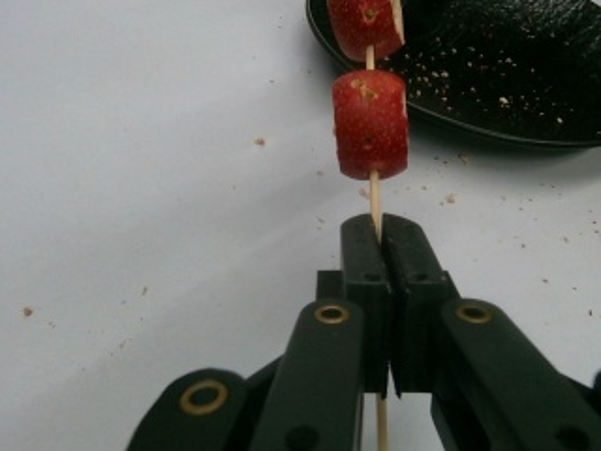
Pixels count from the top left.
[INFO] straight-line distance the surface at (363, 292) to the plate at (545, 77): 22.0 cm
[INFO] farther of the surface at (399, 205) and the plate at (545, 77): the plate at (545, 77)
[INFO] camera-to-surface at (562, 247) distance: 16.3 cm
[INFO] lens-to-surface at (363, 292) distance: 7.8 cm
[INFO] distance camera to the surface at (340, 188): 17.4 cm
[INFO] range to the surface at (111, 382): 12.3 cm
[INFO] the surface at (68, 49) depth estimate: 22.1 cm
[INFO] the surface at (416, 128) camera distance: 20.2 cm
